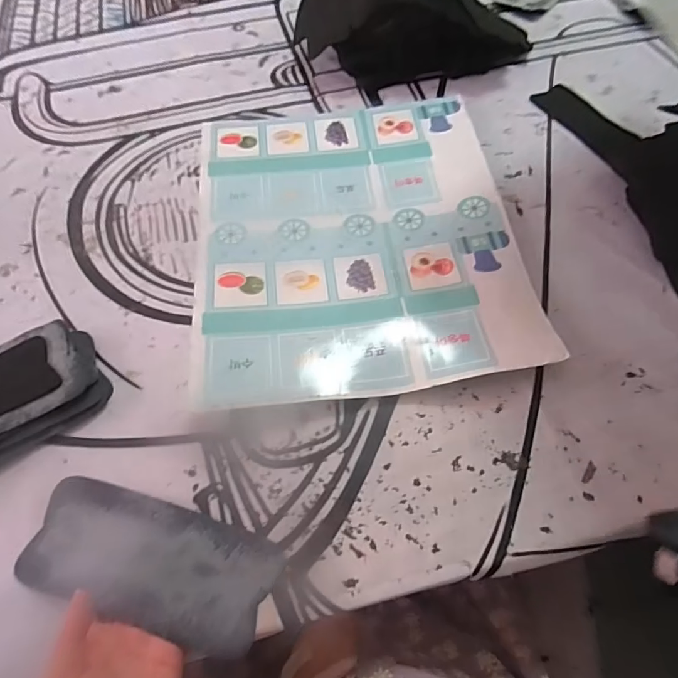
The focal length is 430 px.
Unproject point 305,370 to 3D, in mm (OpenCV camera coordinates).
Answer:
(-34, 36, 456)

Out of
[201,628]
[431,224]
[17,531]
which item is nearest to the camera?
[201,628]

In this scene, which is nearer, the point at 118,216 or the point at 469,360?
the point at 469,360

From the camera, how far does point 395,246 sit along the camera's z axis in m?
0.559

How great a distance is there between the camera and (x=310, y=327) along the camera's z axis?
48.9 centimetres

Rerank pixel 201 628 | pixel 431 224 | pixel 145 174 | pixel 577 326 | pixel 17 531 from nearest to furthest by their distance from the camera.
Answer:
1. pixel 201 628
2. pixel 17 531
3. pixel 577 326
4. pixel 431 224
5. pixel 145 174

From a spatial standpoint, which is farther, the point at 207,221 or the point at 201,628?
the point at 207,221

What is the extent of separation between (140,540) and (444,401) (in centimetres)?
31.7

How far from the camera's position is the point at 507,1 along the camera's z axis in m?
0.861

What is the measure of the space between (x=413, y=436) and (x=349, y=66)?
0.606m

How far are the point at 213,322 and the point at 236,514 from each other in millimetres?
208

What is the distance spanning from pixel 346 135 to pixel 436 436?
47.3cm

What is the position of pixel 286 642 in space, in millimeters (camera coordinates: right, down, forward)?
(-63, 376, 498)

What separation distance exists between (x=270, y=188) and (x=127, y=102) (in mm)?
312

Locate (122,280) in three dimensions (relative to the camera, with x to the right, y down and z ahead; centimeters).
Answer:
(-25.9, -6.7, 53.8)

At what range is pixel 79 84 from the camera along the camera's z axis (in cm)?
75.5

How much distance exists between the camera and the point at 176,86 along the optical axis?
748 mm

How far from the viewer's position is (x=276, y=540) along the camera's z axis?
37.8 centimetres

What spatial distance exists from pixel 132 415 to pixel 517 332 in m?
0.416

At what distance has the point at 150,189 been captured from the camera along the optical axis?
0.619 metres

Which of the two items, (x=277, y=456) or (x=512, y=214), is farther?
(x=512, y=214)

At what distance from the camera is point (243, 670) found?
0.485 m

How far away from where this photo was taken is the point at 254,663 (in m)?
0.489
